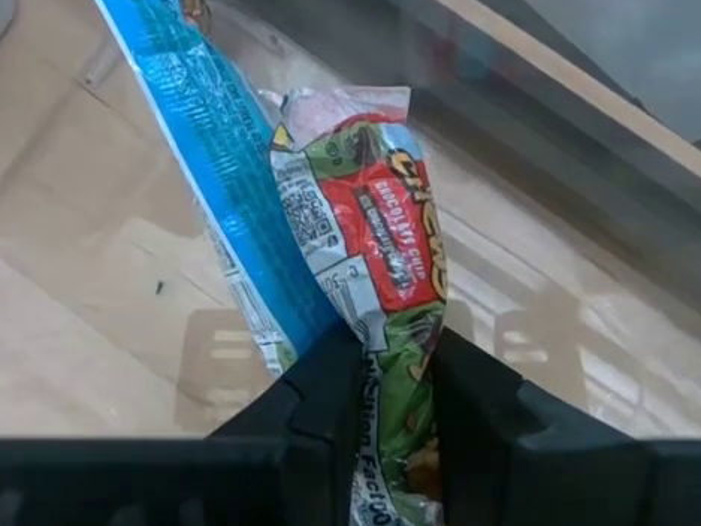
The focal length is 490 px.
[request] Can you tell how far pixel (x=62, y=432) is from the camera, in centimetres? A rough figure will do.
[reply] 13cm.
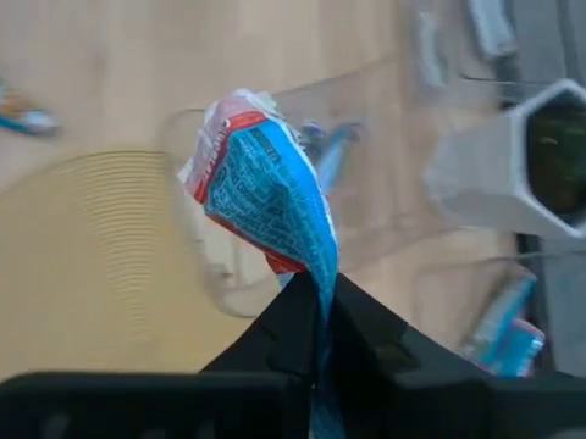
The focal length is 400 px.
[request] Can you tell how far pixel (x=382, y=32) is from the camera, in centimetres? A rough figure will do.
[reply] 47cm.
